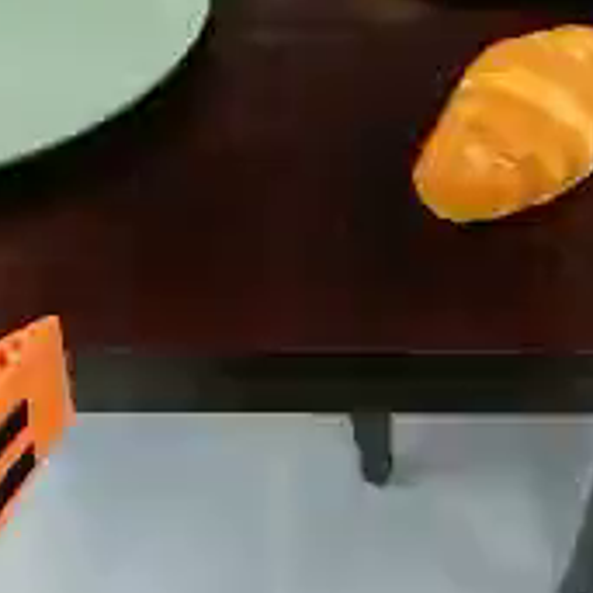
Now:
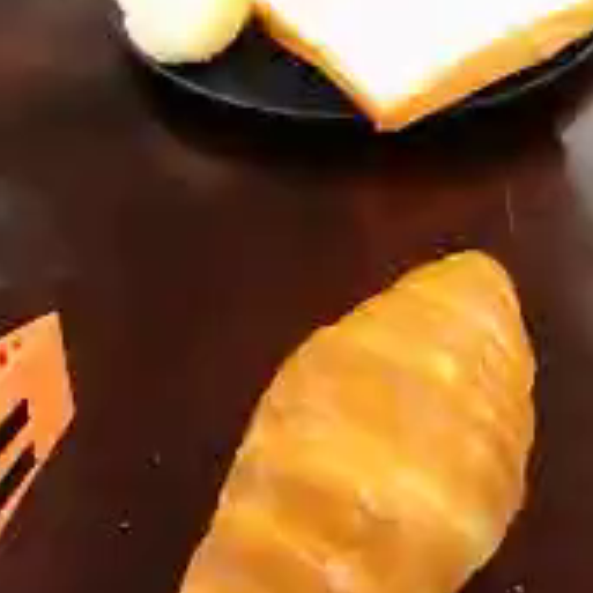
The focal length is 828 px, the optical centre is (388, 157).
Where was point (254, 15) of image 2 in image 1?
out of view
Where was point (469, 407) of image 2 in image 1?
[589, 78]
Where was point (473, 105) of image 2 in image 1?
out of view
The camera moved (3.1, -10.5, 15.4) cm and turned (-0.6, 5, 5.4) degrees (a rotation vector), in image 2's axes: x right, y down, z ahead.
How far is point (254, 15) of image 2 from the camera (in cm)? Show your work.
Match in image 1: out of view, so can't triangulate
Depth by eye ~ 37.3 cm
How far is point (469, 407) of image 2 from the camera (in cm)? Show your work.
Match in image 1: (589, 78)
Lens distortion: small
Corrected for the turn = (589, 78) rotated by (0.6, -5, -5.4) degrees = (506, 56)
Shift in y = 56 - 407 = -351 px
Pixels from centre = 56 - 157 = -101 px
Depth = (focal length * move down - pixels from centre * move ahead) / shift = (828 * (-10.5) - (-101) * 15.4) / (-351) = (-8694 - (-1555.4)) / (-351) = -7138.6 / (-351) = 20.3 cm
